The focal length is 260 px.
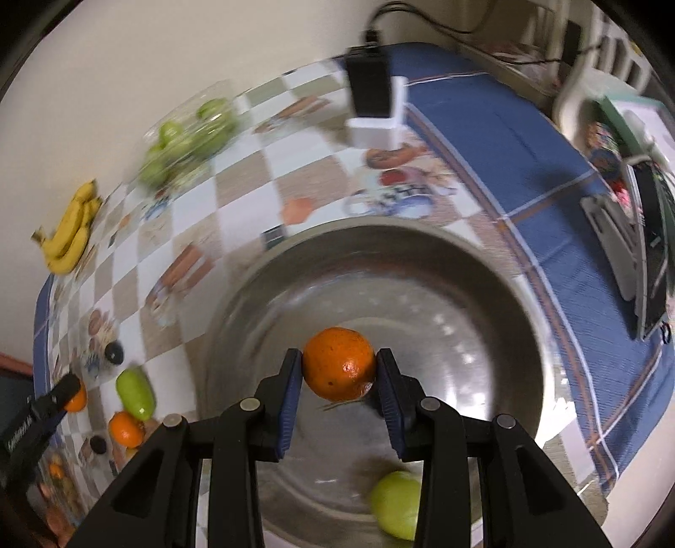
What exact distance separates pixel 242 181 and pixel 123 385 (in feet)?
0.798

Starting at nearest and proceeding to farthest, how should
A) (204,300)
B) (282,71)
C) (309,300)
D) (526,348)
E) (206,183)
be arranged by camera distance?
(526,348), (309,300), (204,300), (206,183), (282,71)

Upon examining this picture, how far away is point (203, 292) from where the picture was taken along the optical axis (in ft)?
0.705

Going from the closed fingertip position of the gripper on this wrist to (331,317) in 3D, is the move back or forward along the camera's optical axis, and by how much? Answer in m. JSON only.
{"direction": "forward", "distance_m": 0.053}

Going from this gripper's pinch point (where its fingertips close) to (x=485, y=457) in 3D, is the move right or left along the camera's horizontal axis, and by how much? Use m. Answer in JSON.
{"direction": "right", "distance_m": 0.047}

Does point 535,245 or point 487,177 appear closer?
point 535,245

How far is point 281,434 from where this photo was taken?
6.9 cm

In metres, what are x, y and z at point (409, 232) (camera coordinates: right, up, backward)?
(0.047, 0.037, -0.160)

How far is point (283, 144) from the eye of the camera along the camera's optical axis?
9.90 inches

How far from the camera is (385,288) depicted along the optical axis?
0.588 ft

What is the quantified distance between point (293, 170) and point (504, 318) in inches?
8.81

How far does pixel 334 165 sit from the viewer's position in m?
0.226

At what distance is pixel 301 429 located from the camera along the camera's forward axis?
16.4cm

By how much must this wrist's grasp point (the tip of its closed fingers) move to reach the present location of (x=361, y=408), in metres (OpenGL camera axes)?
(0.016, -0.044, -0.032)

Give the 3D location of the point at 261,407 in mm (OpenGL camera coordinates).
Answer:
(-24, -38, -75)

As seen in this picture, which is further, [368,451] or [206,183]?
[206,183]

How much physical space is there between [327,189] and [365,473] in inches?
9.07

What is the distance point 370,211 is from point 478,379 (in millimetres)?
151

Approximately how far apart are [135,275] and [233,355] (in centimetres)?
19.6

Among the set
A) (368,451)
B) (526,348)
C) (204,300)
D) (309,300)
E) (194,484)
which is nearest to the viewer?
(194,484)

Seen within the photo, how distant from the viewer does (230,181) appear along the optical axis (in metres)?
0.251

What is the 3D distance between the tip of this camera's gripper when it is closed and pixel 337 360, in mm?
22

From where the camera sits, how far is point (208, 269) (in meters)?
0.221

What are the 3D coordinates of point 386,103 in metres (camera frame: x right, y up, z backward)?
(0.043, 0.162, -0.179)

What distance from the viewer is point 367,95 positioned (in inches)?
6.84

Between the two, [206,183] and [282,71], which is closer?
[206,183]

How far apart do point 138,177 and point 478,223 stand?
15.84 inches
